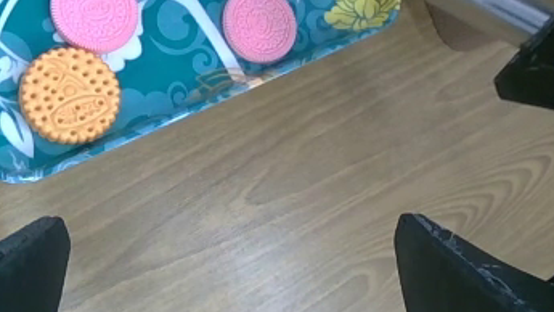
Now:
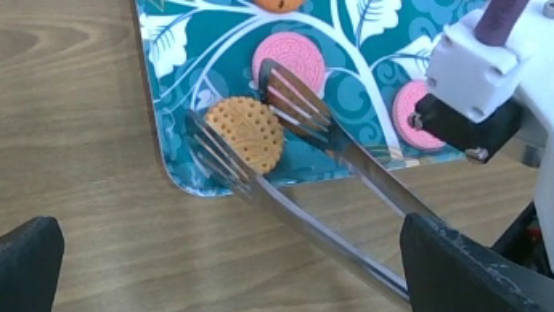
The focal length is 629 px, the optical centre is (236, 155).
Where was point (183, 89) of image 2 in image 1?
out of view
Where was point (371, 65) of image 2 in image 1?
out of view
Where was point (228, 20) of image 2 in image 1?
out of view
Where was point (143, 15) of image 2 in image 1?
out of view
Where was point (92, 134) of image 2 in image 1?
out of view
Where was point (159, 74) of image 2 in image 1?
out of view
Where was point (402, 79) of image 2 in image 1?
out of view
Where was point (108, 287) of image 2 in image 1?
out of view
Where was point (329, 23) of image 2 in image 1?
out of view
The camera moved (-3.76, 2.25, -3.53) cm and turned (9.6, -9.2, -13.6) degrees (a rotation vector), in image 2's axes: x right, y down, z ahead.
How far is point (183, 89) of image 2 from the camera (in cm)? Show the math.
Same point in image 1: out of view, so can't triangulate
Depth ≈ 35.5 cm
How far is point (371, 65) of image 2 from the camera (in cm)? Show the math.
Same point in image 1: out of view, so can't triangulate
Depth ≈ 39.1 cm
